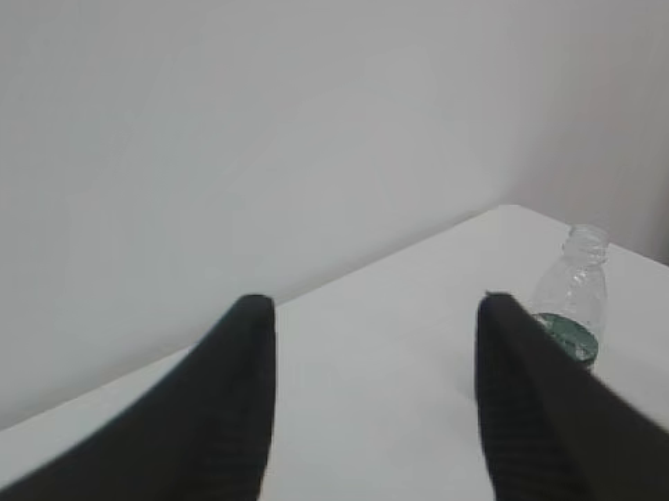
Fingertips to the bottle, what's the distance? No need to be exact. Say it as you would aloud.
Forty-two centimetres.
